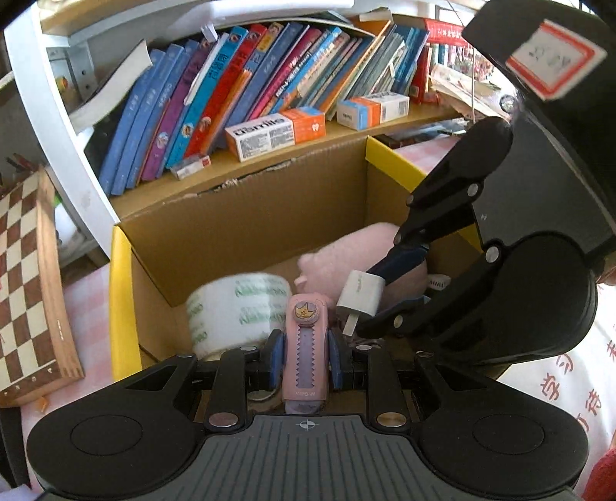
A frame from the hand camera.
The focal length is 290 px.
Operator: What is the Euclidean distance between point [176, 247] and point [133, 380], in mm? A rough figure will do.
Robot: About 177 mm
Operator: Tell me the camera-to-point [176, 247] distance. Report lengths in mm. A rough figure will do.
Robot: About 227 mm
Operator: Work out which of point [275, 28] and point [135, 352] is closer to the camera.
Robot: Point [135, 352]
